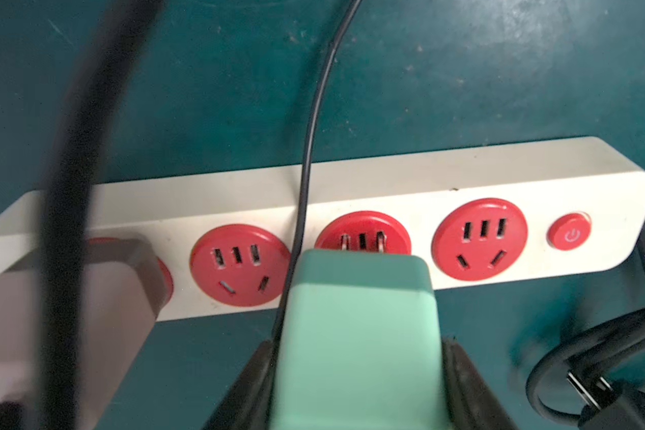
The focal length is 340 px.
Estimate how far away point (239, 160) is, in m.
0.135
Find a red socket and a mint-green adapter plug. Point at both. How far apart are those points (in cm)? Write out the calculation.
Red socket: at (363, 228), depth: about 11.8 cm
Mint-green adapter plug: at (355, 295), depth: about 9.0 cm
Difference in the image plane: about 1.2 cm
Depth difference = 11.8 - 9.0 = 2.8 cm
Total distance = sqrt(difference in the image plane^2 + depth difference^2) = sqrt(1.2^2 + 2.8^2) = 3.0 cm
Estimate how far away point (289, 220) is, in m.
0.117
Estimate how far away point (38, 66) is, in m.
0.114
